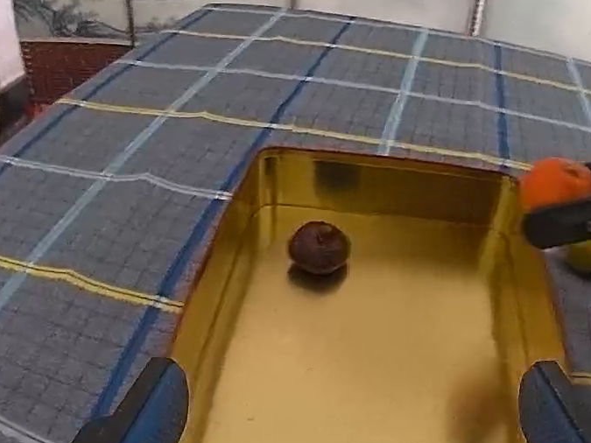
Before the grasp: does the dark brown wrinkled fruit @ (316, 247) fit within a 6 centimetres grip aperture?
[1] Yes [2] No
1
what's the real distance the dark brown wrinkled fruit @ (316, 247) to the gold tin tray @ (365, 397)
[1] 9.7 centimetres [2] 5.0 centimetres
1
Report the depth value at the dark brown wrinkled fruit @ (316, 247).
[1] 162.3 centimetres [2] 55.1 centimetres [3] 94.6 centimetres [4] 32.1 centimetres
4
